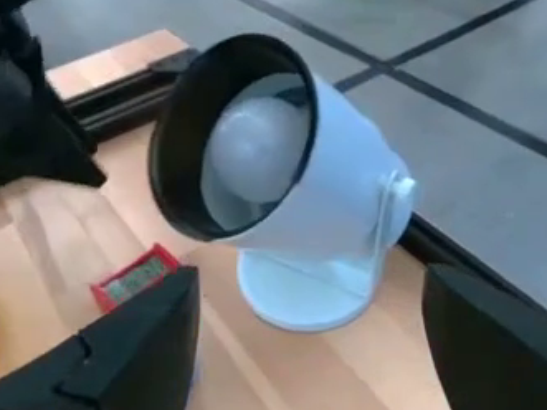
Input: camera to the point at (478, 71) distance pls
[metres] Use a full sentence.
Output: The distance between the lens and the point at (478, 71) is 2.20m.
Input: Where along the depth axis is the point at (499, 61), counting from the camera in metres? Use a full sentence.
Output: The point at (499, 61) sits 2.23m from the camera.
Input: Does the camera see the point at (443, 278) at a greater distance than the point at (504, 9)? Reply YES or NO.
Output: NO
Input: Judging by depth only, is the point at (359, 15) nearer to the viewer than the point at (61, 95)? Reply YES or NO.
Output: NO
